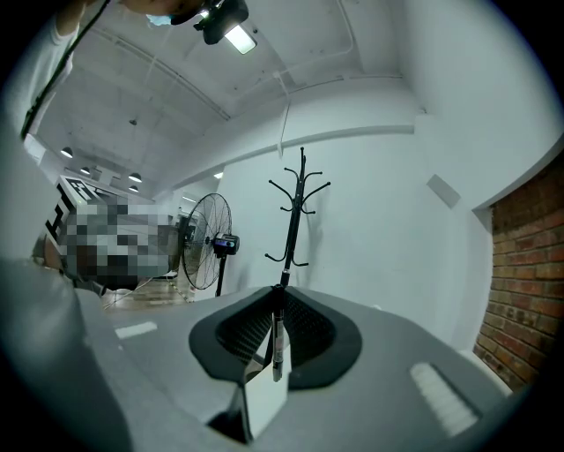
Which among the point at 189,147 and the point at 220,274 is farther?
the point at 189,147

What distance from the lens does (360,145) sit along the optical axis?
0.898m

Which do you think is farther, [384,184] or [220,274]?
[220,274]

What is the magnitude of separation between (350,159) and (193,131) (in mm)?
3795

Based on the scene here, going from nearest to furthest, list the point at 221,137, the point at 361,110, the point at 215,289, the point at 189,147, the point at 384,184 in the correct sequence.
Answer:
the point at 384,184 < the point at 361,110 < the point at 215,289 < the point at 221,137 < the point at 189,147

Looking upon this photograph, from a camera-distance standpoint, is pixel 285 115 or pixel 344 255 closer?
pixel 344 255

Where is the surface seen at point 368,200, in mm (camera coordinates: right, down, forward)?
(588, -130, 786)

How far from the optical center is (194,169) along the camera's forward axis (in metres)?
2.507

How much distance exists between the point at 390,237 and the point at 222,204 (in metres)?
1.701

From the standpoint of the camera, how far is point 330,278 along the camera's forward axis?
31.01 inches

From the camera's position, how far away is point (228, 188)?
163.5 centimetres

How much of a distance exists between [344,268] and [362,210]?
1.299 ft

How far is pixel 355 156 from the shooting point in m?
0.901

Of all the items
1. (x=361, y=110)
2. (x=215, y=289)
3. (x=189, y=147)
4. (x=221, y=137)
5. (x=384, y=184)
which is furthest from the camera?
(x=189, y=147)

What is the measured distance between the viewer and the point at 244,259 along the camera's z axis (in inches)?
46.74

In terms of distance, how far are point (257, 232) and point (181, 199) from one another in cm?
397.0

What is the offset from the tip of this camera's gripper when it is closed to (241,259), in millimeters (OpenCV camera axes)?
(-355, 312, 1098)

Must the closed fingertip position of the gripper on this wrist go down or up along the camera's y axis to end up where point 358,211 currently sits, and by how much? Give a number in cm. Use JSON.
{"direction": "up", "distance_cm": 11.2}

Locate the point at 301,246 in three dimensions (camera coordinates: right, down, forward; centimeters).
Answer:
(15.7, 19.1, 95.0)

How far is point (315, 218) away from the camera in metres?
0.954

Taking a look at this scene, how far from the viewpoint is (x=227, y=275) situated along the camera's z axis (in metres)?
1.246

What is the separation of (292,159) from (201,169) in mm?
1963

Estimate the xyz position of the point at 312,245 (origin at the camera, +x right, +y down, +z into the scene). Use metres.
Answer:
(0.226, 0.179, 0.910)

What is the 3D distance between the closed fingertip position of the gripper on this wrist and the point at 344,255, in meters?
0.814

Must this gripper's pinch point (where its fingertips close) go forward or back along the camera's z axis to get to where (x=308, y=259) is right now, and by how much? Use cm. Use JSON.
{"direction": "forward", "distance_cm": 79.0}

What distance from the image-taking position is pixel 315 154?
3.588 feet

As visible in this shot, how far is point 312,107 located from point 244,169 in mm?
1078
